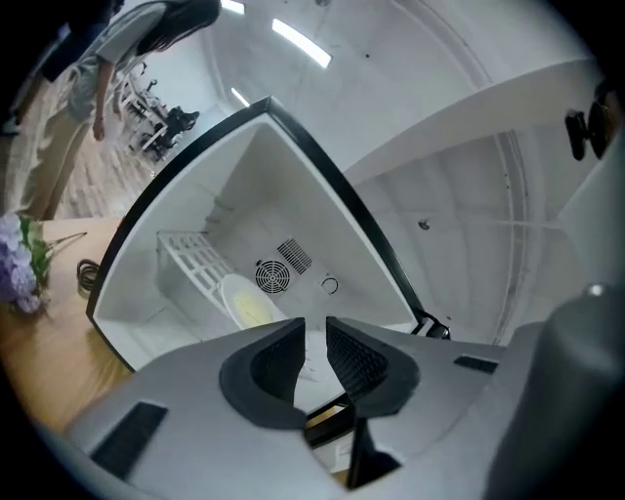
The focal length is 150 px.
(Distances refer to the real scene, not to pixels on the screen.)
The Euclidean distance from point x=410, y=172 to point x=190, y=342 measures 3.149 m.
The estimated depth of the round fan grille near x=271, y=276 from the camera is 0.335 m.
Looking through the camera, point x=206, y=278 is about 0.181 m away.
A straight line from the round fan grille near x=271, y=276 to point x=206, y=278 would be 0.165 m long.
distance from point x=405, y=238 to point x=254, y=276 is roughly 3.963 m
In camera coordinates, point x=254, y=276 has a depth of 0.329 m.
